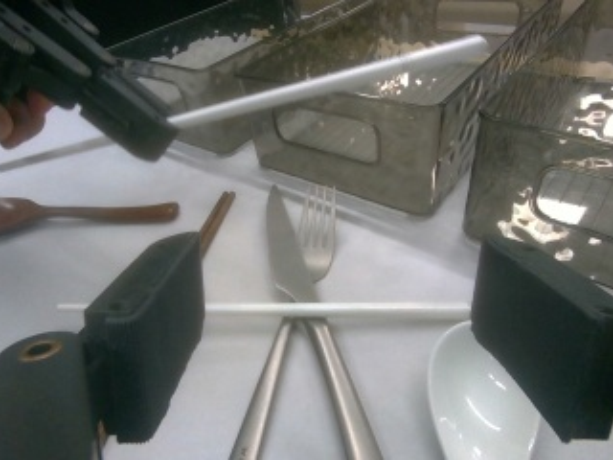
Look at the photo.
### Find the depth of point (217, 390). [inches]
7.7 inches

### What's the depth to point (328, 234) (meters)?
0.265 meters

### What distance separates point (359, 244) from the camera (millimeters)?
257 millimeters

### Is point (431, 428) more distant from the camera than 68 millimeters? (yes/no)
Yes

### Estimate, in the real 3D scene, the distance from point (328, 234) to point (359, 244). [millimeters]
21 millimeters

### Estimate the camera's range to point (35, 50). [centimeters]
16.3 centimeters

